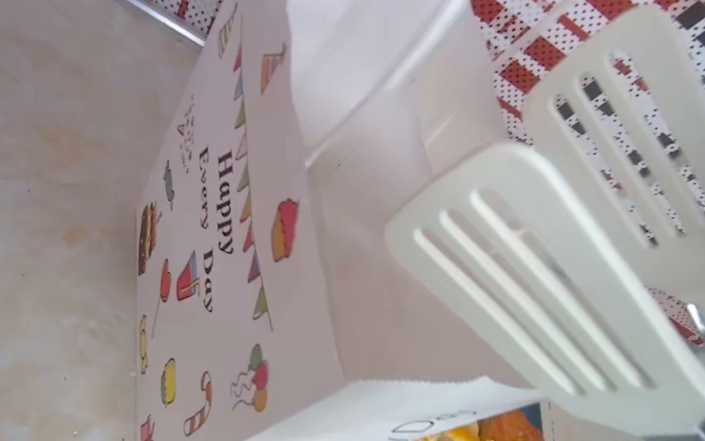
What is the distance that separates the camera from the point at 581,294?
0.415 feet

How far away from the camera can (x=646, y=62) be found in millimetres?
169

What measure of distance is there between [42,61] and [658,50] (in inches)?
17.94

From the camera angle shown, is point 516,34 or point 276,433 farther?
point 516,34

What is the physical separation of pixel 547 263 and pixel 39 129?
1.383ft

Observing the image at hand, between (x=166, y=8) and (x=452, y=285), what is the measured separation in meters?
0.54

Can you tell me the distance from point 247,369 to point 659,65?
0.17m

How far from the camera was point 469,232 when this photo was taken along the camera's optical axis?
0.440ft

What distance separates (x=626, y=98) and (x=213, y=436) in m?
0.20

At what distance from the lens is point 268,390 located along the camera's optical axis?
0.18m

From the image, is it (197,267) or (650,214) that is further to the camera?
(197,267)

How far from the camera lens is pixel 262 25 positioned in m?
0.23

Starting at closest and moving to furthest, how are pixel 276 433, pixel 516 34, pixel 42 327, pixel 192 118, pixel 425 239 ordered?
pixel 425 239
pixel 276 433
pixel 192 118
pixel 42 327
pixel 516 34

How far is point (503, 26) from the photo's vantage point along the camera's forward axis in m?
0.56

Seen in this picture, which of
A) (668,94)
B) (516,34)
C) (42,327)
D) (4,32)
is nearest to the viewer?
(668,94)

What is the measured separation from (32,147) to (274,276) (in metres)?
0.32

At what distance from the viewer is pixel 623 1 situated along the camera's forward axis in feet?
1.71

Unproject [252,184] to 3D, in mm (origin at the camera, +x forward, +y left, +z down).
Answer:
(217, 42, -13)

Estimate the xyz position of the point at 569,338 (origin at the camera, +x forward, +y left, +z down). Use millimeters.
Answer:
(133, -55, 29)

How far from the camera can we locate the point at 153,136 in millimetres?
471

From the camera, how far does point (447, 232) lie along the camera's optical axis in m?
0.13

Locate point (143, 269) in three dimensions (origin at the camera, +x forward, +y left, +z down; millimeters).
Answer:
(372, 153, 35)

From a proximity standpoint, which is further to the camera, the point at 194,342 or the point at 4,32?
the point at 4,32
